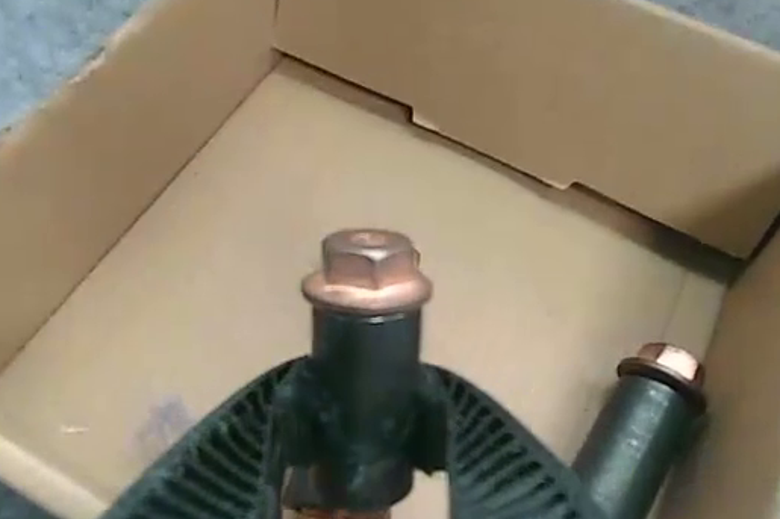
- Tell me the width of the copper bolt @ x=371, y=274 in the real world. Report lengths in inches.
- approximately 0.6 inches
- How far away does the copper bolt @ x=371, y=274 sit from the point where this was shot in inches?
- approximately 3.9 inches
